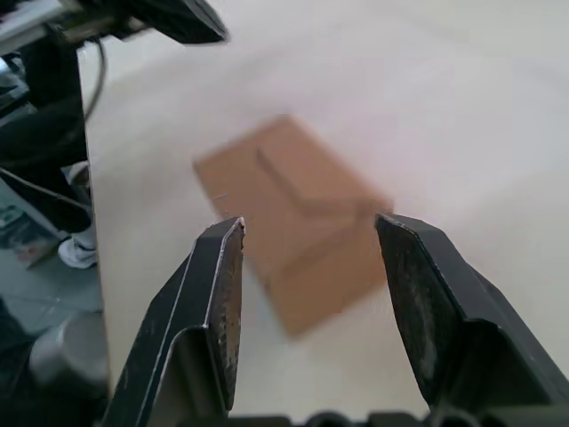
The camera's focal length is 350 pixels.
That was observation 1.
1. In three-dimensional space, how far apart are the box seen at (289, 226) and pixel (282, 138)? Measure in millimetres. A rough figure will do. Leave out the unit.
65
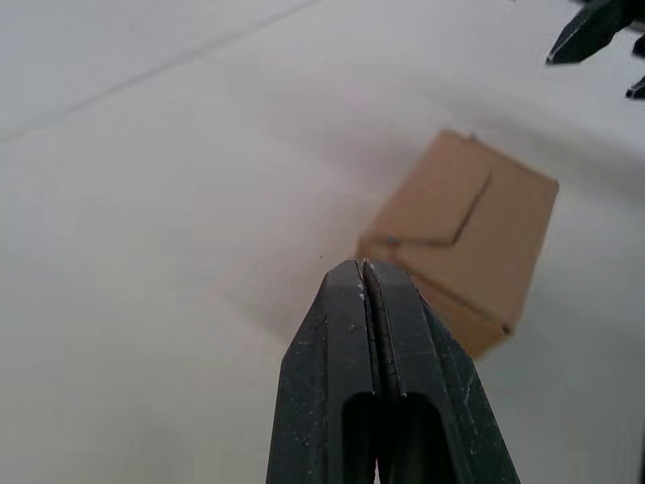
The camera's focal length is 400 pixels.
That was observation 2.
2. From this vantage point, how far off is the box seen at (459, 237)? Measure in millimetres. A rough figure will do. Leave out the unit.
157
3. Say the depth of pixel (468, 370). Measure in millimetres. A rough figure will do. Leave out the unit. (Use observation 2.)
62
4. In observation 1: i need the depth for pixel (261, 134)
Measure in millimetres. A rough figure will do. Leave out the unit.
186
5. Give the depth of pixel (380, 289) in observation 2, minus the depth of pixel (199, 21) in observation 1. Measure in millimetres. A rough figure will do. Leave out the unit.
-126
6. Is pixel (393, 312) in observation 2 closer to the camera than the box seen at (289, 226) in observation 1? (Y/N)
Y
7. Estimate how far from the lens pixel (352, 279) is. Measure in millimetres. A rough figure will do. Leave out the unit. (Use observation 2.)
79
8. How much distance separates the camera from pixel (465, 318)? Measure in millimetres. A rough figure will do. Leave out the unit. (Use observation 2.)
140
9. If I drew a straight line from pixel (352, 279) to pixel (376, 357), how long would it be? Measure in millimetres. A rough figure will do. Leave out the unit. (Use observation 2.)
19
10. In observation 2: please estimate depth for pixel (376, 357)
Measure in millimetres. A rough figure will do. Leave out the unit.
64
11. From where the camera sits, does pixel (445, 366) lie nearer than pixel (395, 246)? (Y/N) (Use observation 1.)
Y
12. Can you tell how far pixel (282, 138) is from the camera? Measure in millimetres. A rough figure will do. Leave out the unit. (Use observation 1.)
183
